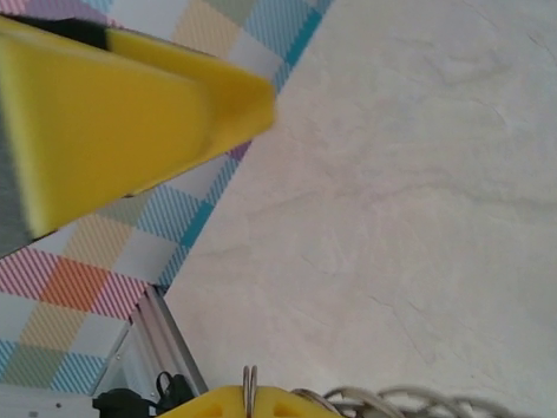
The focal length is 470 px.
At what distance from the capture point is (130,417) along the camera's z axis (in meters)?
0.470

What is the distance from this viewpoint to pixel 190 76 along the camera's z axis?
0.497 feet

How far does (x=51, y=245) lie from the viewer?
0.685 metres

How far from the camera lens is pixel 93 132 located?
0.082m

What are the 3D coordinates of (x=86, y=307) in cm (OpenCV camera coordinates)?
(-32.6, 16.7, 75.5)

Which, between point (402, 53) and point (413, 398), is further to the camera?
point (402, 53)

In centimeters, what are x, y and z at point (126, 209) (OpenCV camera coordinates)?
(-24.1, 0.1, 72.3)

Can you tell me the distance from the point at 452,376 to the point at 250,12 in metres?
0.565

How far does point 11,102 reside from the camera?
0.247ft

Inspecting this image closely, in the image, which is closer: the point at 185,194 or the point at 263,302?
the point at 263,302

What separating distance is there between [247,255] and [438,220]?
0.269m

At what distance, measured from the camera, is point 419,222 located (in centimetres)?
43.7

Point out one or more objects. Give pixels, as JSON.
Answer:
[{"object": "thin metal ring", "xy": [249, 386]}]

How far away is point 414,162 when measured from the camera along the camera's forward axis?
46.6 centimetres

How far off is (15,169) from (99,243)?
68.9 centimetres

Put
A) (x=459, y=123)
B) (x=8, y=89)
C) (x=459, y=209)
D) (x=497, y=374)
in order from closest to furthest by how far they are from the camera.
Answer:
(x=8, y=89), (x=497, y=374), (x=459, y=209), (x=459, y=123)

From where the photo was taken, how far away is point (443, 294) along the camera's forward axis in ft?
1.290

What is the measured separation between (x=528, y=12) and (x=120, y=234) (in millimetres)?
600
